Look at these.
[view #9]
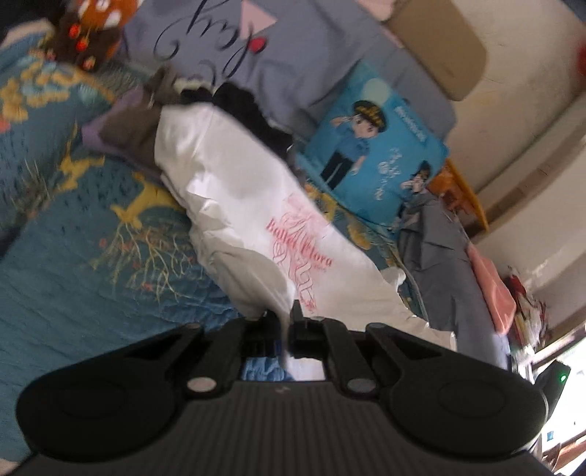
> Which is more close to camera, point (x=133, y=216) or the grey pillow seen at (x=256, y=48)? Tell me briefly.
Looks like point (x=133, y=216).
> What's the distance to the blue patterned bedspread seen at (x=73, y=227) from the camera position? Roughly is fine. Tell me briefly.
Approximately 26 cm.
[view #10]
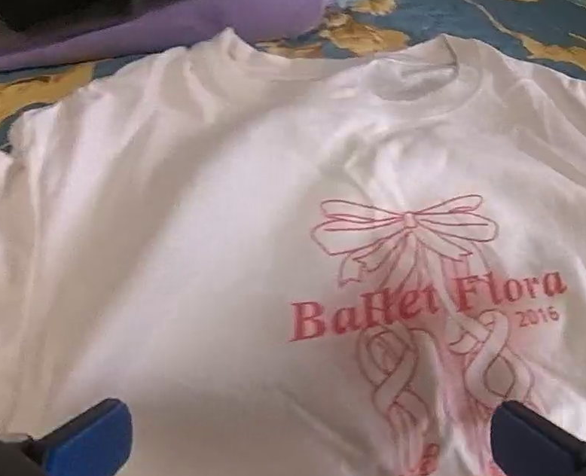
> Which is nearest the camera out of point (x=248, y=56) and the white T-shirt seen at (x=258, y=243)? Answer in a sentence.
The white T-shirt seen at (x=258, y=243) is nearer.
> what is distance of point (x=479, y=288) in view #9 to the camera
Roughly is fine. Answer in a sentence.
Point (x=479, y=288) in view #9 sits about 58 cm away.
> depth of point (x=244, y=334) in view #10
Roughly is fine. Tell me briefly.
Roughly 24 cm.
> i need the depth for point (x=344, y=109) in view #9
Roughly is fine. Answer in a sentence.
The camera is 62 cm from point (x=344, y=109) in view #9.
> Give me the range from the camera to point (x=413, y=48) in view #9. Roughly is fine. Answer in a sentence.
Its depth is about 58 cm.
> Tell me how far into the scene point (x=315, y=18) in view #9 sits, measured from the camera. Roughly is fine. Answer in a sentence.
That's 51 cm.
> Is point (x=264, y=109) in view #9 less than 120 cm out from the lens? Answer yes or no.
yes
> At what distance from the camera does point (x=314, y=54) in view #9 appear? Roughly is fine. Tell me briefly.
58 cm from the camera.
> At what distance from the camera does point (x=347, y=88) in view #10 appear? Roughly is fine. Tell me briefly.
Maybe 33 cm.
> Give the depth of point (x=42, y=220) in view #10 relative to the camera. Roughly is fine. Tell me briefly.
Around 25 cm.
